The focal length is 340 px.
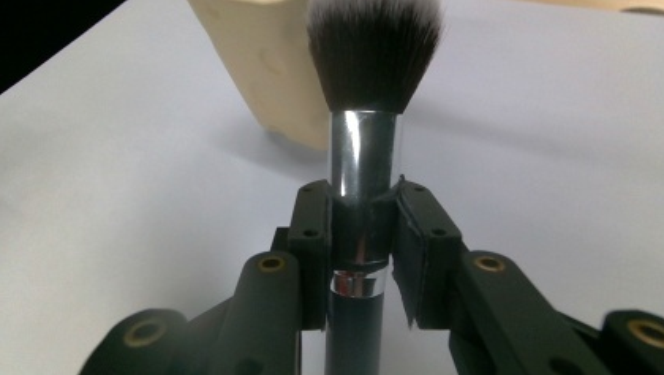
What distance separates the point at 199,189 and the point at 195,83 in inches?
4.81

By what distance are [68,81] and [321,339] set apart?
15.09 inches

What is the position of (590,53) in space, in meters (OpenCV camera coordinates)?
(0.172, -0.090, 0.227)

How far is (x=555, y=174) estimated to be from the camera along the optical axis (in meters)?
0.187

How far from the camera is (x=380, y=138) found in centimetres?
7.4

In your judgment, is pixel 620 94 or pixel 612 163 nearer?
pixel 612 163

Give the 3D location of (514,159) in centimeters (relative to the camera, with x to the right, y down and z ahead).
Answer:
(10.5, -1.6, 19.8)

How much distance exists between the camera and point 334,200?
0.079 m

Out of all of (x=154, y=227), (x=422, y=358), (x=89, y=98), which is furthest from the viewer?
(x=89, y=98)

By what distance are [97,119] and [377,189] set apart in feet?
1.091

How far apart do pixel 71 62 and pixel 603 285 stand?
0.508 metres

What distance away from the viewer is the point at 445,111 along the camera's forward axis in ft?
0.747

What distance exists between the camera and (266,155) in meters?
0.242

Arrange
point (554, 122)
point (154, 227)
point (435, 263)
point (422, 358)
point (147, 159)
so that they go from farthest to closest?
point (147, 159) → point (154, 227) → point (554, 122) → point (422, 358) → point (435, 263)

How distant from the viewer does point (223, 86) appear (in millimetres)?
296

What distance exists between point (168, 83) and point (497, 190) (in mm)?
292

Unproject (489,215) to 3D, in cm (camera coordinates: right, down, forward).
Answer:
(8.4, 1.5, 18.3)

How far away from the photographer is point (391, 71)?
0.232ft

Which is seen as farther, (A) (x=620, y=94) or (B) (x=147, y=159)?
(B) (x=147, y=159)

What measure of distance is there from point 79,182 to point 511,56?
34.0cm

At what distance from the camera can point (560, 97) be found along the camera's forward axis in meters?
0.213

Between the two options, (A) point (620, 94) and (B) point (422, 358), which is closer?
(B) point (422, 358)

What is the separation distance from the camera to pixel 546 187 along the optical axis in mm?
184
